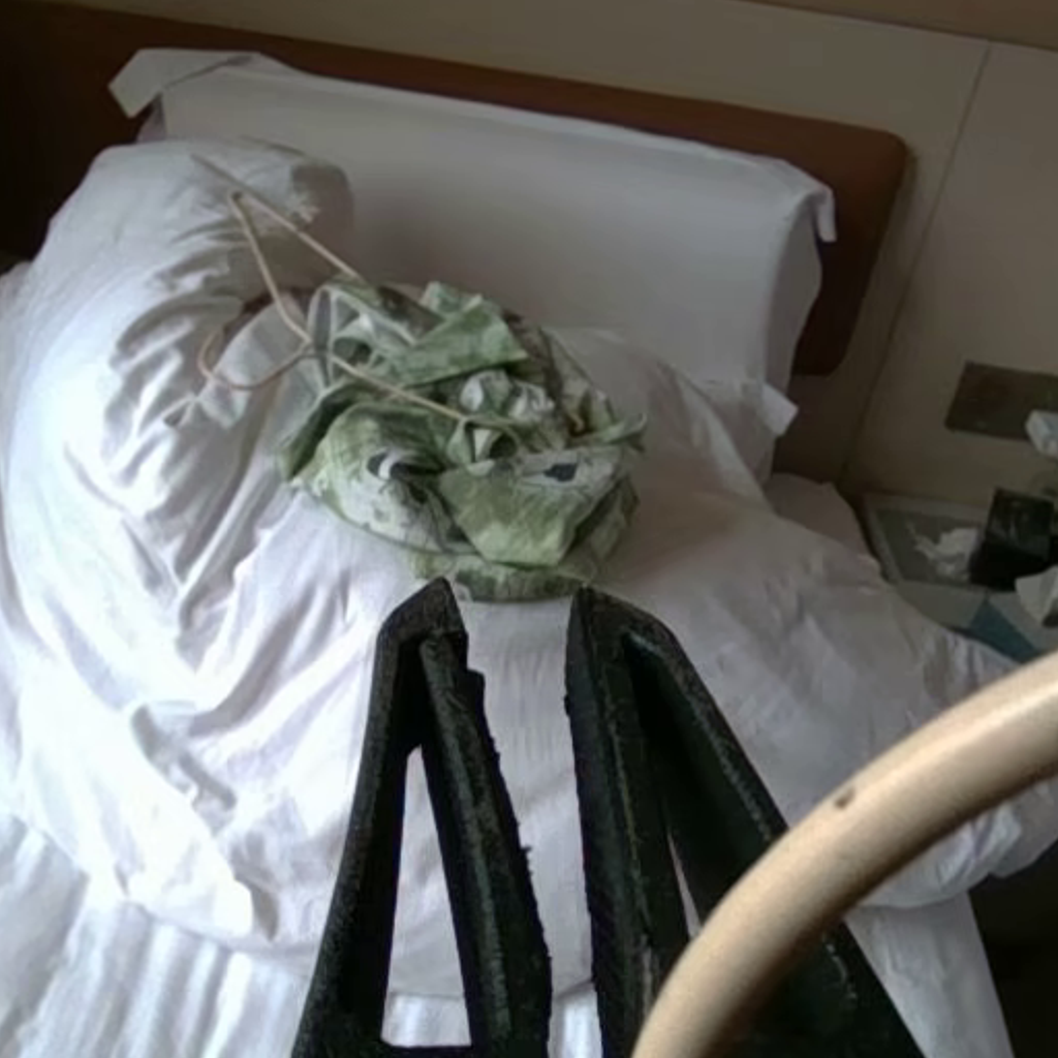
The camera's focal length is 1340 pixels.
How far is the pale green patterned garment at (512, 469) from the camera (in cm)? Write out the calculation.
True size ≈ 26.4 cm
Endpoints: (311, 354), (623, 533)
Size in pixels = √((623 - 311)² + (533 - 354)²) = 360 px
Depth = focal length · true size / size in pixels = 1340 · 26.4 / 360 = 98.3 cm
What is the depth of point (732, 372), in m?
1.454
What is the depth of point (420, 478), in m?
0.919
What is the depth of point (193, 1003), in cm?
96.3
